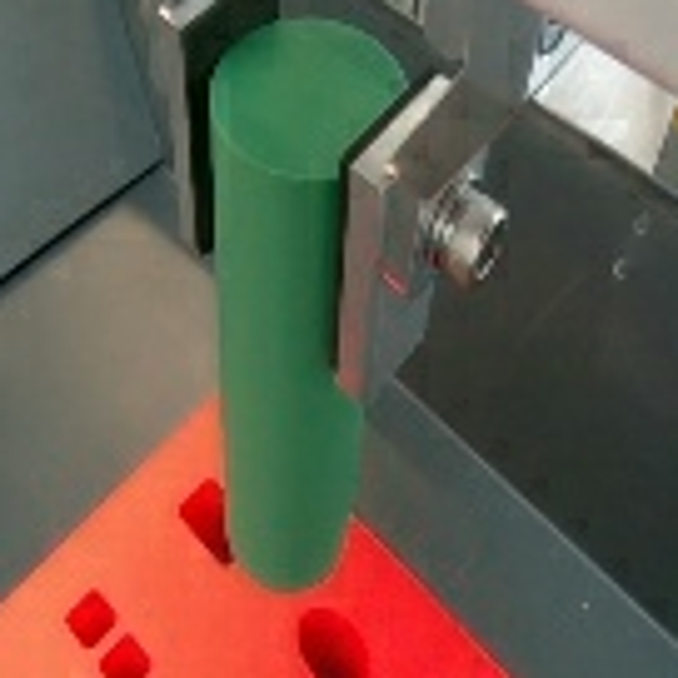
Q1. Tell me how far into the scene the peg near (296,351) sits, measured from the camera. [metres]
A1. 0.137 m

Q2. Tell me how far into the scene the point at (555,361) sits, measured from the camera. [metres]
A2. 0.415 m

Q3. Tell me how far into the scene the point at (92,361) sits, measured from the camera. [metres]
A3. 0.481 m

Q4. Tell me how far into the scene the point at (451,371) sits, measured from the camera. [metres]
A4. 0.464 m

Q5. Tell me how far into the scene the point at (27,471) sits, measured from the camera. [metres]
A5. 0.433 m

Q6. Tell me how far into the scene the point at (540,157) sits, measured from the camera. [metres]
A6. 0.381 m

